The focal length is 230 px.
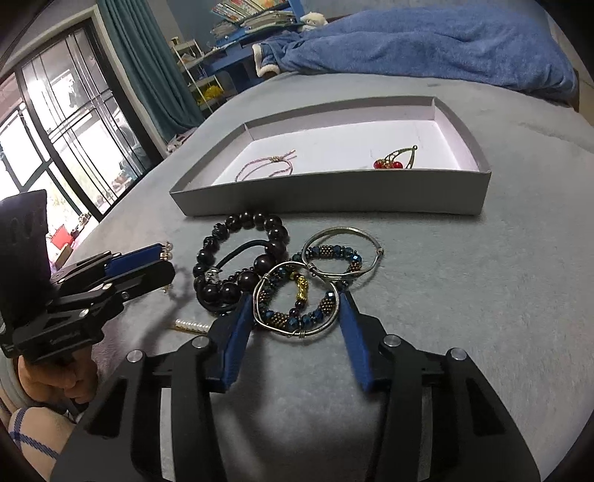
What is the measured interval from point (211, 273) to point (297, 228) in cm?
7.2

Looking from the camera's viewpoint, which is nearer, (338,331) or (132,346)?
(338,331)

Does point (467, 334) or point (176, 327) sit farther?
point (176, 327)

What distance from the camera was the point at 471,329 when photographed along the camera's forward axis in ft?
0.28

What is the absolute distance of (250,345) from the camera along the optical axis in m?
0.12

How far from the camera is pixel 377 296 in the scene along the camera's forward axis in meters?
0.12

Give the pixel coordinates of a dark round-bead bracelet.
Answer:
[241,260]

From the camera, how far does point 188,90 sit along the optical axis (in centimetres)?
158.3

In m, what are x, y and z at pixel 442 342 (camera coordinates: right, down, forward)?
(0.073, 0.049, 0.087)

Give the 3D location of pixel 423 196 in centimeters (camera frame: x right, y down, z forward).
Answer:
(8.5, -3.1, 13.2)

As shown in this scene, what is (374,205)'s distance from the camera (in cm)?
15.3

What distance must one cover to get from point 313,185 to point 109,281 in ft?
0.50

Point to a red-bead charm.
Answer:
(394, 160)

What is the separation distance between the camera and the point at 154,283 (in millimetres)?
132

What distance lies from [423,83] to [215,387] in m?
0.65

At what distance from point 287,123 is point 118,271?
29.2 cm

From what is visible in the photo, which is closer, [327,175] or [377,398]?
[377,398]

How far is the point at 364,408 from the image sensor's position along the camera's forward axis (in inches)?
3.16

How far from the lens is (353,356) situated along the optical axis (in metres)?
0.08
